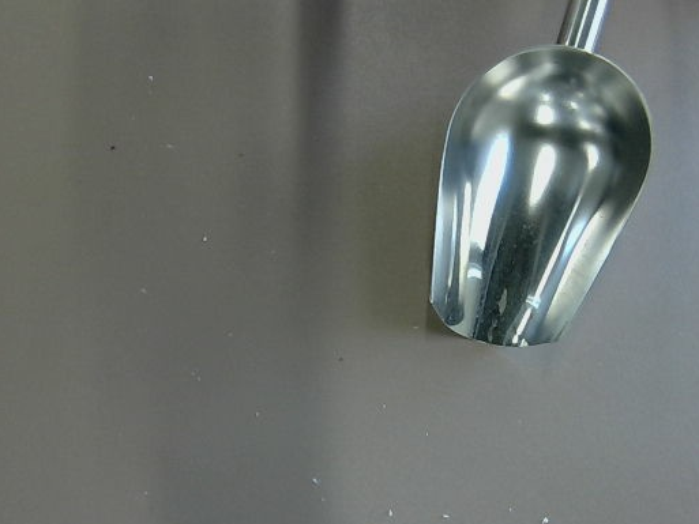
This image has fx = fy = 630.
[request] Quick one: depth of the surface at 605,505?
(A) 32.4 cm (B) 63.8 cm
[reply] (A)
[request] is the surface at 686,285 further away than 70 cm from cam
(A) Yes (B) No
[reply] (B)
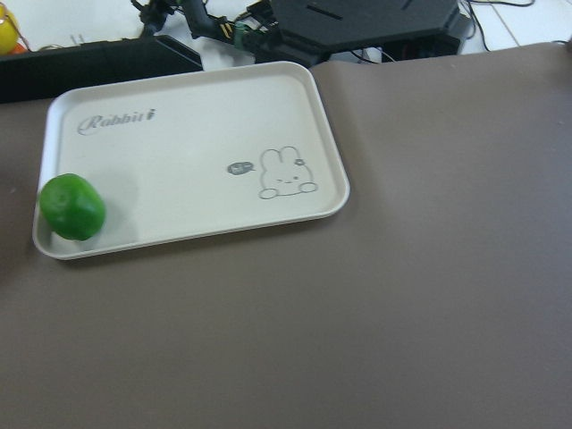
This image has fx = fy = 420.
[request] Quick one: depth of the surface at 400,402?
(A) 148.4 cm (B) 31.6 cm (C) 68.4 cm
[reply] (B)
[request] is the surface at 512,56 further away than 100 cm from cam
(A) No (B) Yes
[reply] (A)
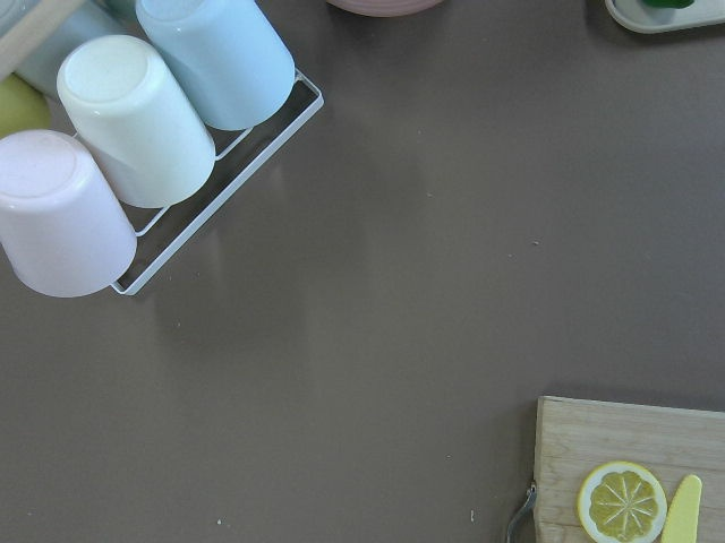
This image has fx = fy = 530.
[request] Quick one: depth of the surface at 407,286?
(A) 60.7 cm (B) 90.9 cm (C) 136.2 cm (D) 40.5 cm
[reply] (D)
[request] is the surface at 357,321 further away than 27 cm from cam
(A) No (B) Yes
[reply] (B)
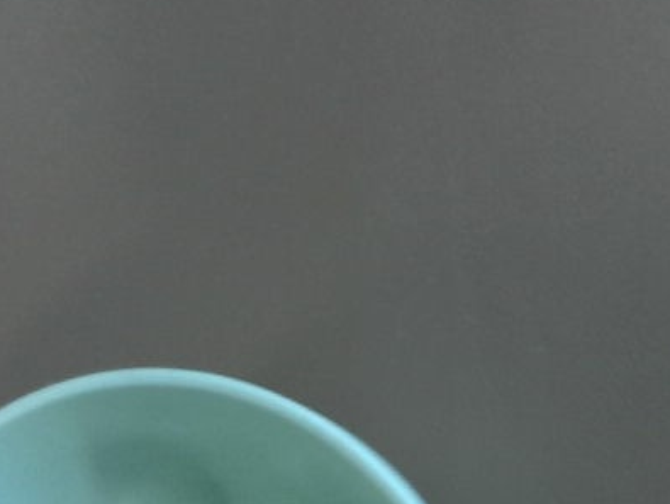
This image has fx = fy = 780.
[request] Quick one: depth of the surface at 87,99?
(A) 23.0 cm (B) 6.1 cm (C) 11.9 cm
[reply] (A)
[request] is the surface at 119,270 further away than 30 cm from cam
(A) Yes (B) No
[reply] (B)
